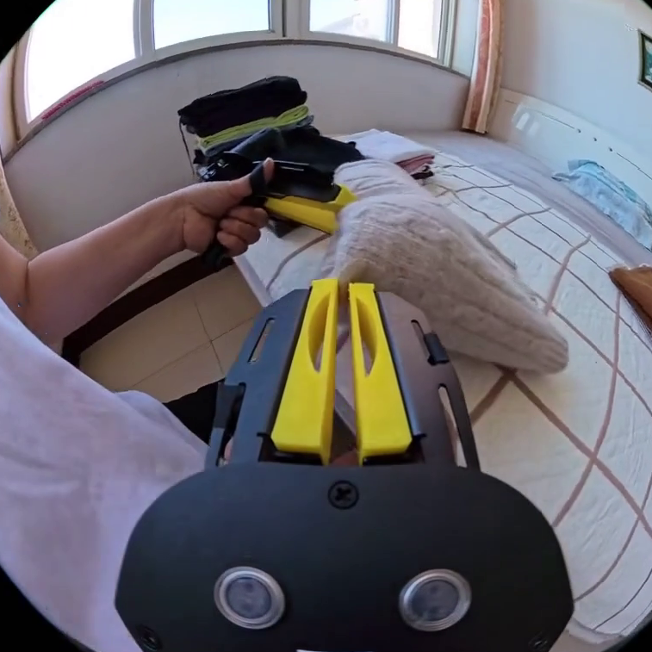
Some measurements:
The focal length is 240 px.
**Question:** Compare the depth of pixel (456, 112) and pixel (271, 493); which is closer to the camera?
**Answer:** pixel (271, 493)

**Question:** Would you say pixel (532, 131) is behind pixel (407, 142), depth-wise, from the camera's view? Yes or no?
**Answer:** yes

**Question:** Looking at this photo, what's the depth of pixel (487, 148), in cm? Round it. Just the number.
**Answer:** 112

